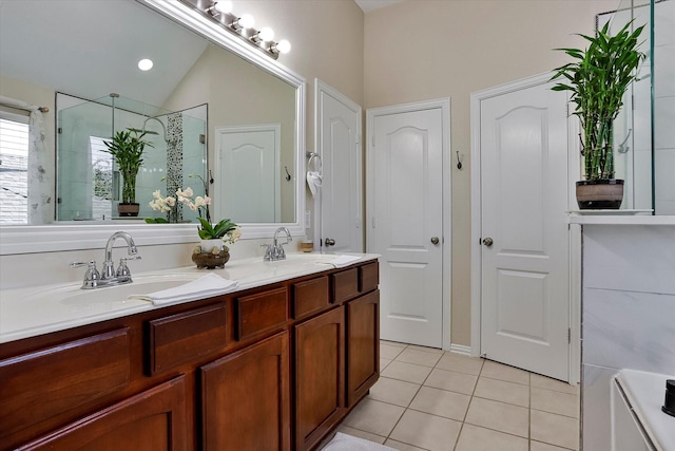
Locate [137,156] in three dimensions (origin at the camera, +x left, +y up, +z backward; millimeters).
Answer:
(824, 283, -1507)

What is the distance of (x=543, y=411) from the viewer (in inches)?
84.9

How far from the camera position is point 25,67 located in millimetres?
1176

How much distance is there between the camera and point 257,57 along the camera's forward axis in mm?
2119

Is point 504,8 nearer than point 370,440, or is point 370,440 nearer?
point 370,440

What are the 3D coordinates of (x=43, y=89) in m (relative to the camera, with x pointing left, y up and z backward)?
(0.98, 0.46, -1.22)

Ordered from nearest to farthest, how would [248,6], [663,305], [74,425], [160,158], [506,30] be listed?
[74,425] < [663,305] < [160,158] < [248,6] < [506,30]

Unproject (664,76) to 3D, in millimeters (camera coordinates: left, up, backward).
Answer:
(-1059, 481, -1182)

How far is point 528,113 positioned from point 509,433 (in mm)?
2174

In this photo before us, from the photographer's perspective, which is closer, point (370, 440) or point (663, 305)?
point (663, 305)

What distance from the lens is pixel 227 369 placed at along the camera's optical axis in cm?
117

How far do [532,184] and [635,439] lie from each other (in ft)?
6.76

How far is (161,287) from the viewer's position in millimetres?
1305

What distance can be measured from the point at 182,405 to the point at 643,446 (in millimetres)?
1213

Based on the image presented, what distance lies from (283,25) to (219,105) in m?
0.82

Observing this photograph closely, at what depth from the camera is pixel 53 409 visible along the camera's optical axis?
737 millimetres

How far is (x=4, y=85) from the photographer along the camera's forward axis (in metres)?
1.12

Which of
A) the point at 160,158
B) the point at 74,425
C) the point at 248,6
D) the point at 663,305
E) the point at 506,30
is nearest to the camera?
the point at 74,425

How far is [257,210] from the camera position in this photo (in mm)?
2156

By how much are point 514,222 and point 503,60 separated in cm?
129

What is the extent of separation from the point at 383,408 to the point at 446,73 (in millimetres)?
2667

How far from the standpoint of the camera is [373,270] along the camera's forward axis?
2.27m

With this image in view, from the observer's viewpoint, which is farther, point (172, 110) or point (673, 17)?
point (172, 110)
